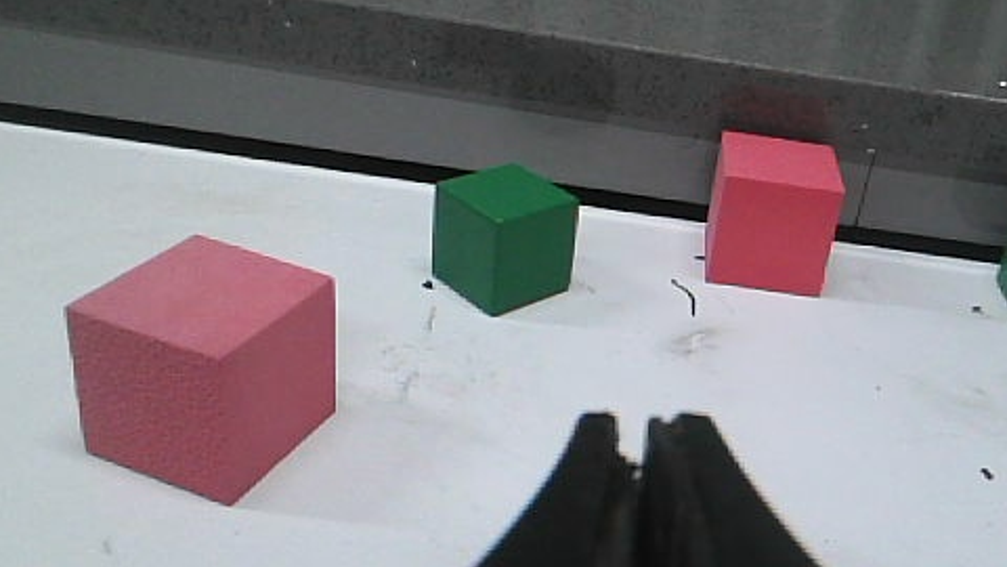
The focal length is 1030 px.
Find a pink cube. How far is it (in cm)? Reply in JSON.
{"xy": [777, 208], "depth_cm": 50.2}
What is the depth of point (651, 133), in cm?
56.6
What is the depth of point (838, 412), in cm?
43.9
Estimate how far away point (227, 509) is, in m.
0.343
